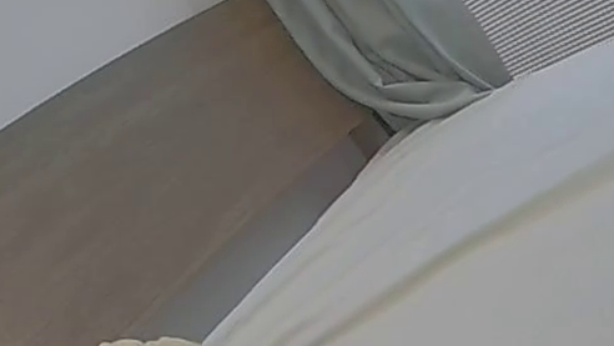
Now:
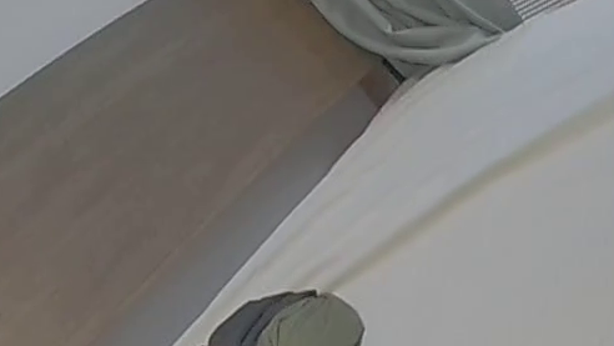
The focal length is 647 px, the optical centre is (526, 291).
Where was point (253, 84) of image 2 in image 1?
[243, 133]
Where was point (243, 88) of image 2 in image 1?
[233, 137]
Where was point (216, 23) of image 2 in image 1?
[208, 71]
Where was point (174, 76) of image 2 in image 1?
[163, 123]
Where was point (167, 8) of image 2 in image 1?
[160, 54]
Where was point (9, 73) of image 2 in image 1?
out of view
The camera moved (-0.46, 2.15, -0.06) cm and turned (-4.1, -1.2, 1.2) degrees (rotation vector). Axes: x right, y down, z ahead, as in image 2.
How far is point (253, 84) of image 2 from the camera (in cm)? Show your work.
Match in image 1: (243, 133)
Lens distortion: too large to triangulate
Estimated depth ~ 117.3 cm
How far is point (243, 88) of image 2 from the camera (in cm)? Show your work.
Match in image 1: (233, 137)
Lens distortion: too large to triangulate
Estimated depth ~ 115.8 cm
